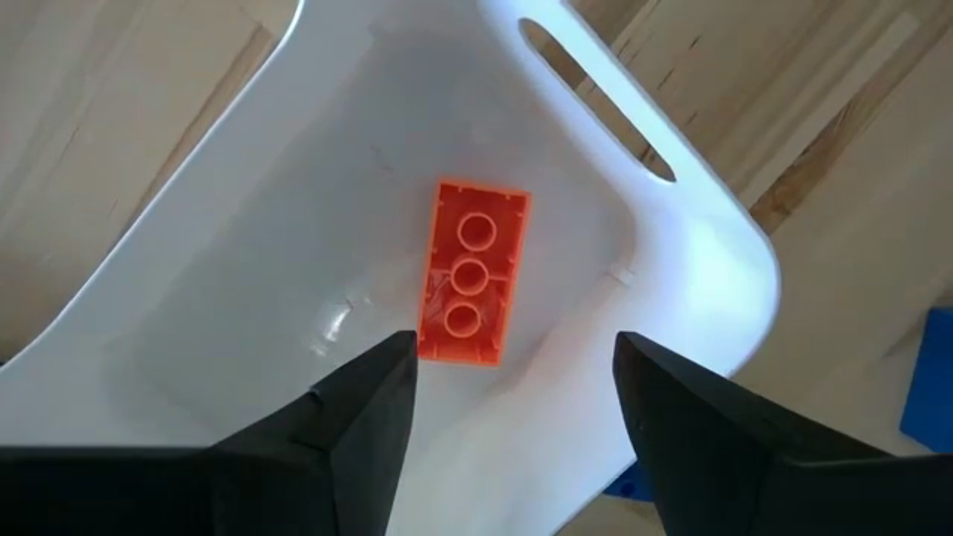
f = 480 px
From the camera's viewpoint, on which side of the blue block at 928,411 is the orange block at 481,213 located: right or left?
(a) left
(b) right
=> a
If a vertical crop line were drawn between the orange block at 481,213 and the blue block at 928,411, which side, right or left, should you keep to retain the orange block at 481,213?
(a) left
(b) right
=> a
